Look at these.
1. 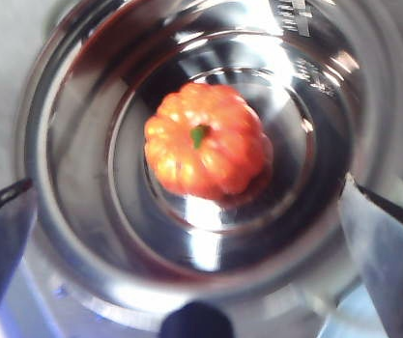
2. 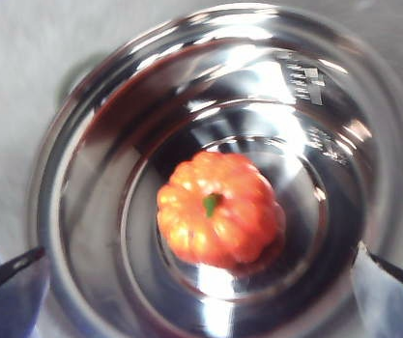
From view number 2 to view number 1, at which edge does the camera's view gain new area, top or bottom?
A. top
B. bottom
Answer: B. bottom
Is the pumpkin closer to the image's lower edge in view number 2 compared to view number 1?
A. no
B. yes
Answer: B. yes
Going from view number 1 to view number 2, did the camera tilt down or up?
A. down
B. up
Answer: B. up
